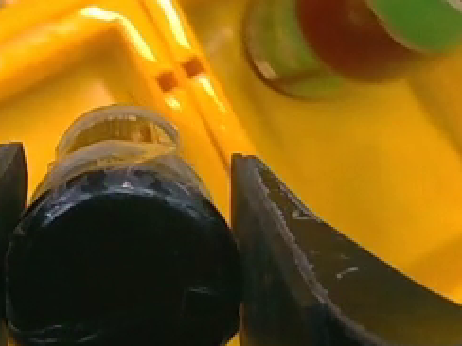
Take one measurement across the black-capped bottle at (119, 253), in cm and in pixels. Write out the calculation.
Physical size ≈ 3.6 cm
Opposite edges: (8, 253), (237, 253)
Size in pixels = 237 − 8 = 229 px
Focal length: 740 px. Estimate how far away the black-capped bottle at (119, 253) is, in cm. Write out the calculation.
Distance from the camera = focal length × physical size ÷ size in pixels = 740 × 3.6 ÷ 229 = 11.6 cm
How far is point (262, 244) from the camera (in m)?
0.10
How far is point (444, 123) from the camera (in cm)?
32.7
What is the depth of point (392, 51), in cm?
20.7
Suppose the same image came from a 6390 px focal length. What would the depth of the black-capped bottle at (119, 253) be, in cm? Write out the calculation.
Distance from the camera = focal length × physical size ÷ size in pixels = 6390 × 3.6 ÷ 229 = 100.5 cm
